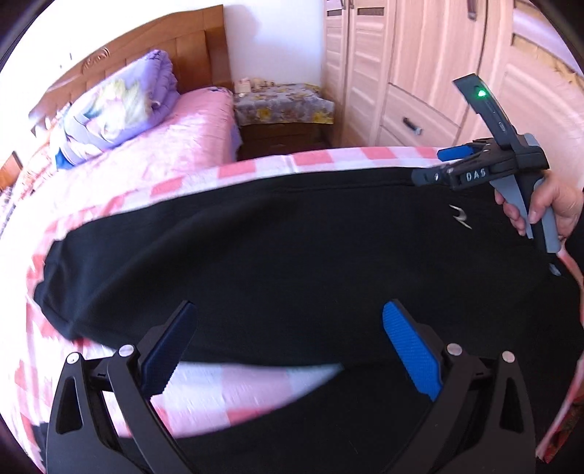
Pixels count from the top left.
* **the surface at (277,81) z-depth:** 1.245 m
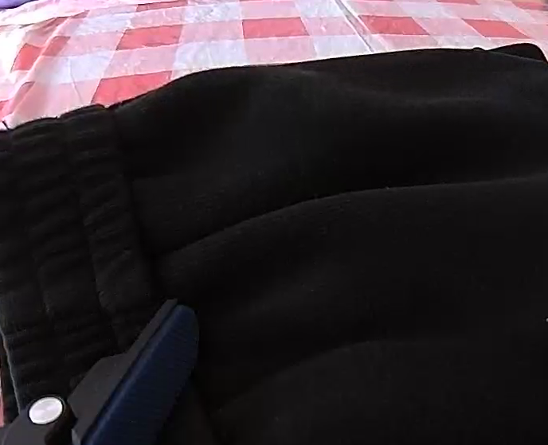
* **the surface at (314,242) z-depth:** 0.122 m
